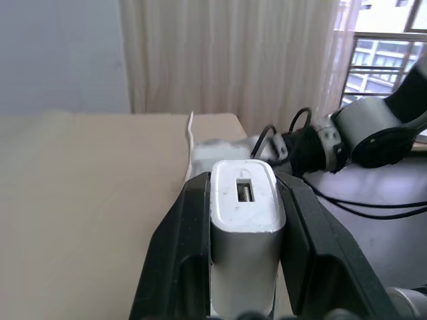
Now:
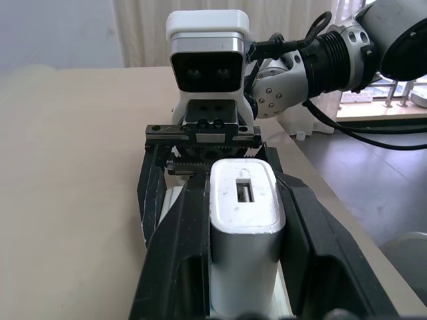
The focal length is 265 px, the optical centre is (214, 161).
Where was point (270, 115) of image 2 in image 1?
hidden
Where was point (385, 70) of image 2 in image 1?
[354, 158]
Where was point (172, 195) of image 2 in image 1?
hidden
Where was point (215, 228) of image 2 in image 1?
on the gripper
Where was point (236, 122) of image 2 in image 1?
hidden
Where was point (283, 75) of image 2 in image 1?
[273, 162]
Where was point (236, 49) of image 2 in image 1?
hidden
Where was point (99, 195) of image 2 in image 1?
[121, 259]
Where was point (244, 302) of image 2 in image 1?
moved
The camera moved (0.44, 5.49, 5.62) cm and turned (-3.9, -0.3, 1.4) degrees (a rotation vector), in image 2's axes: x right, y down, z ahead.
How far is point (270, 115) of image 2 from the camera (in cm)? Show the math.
Match in image 1: hidden, so can't triangulate
Estimated depth ~ 26.4 cm
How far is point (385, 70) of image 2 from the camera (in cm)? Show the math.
Match in image 1: (354, 158)
Lens distortion: small
With the camera's turn undone = (354, 158) rotated by (3.9, 0.3, -1.4) degrees = (356, 136)
Shift in y = 136 - 70 = 66 px
Pixels from centre = 136 - 161 = -25 px
Depth = (focal length * move down - pixels from centre * move ahead) / shift = (265 * 5.49 - (-25) * 5.62) / 66 = (1454.85 - (-140.5)) / 66 = 1595.35 / 66 = 24.2 cm
